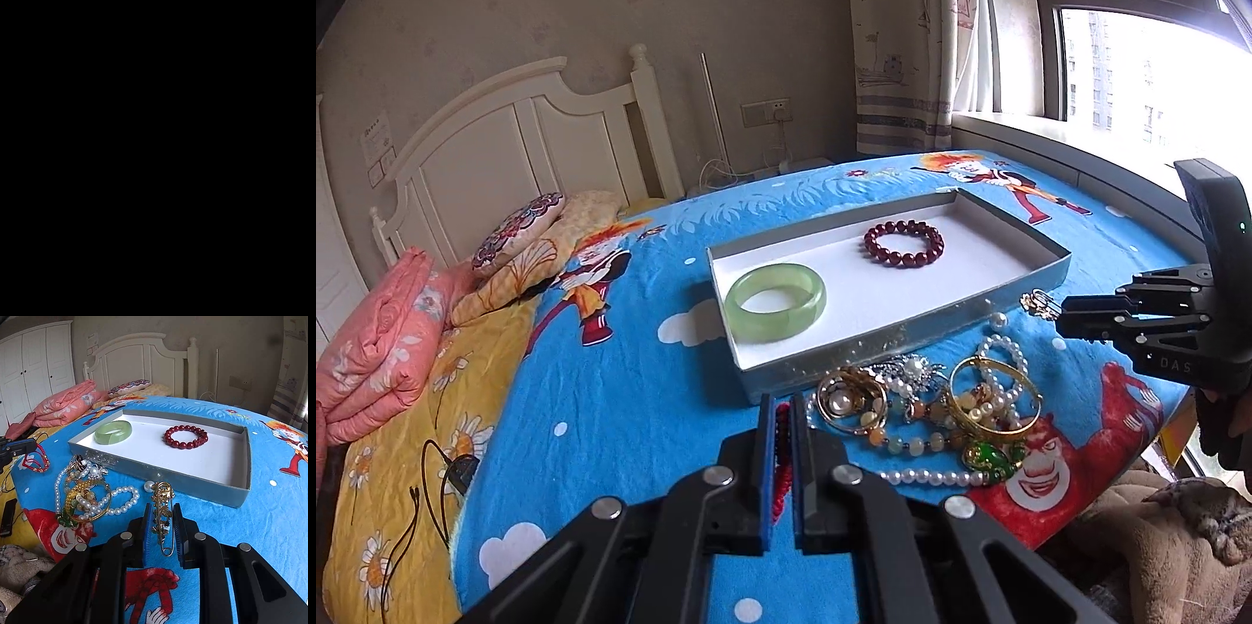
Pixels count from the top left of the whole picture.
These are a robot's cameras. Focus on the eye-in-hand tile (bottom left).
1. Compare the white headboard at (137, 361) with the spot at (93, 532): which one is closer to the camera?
the spot at (93, 532)
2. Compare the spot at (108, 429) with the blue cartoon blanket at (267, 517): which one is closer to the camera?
the blue cartoon blanket at (267, 517)
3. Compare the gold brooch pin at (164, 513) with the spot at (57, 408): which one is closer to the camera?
the gold brooch pin at (164, 513)
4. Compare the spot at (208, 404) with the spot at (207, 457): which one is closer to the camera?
the spot at (207, 457)
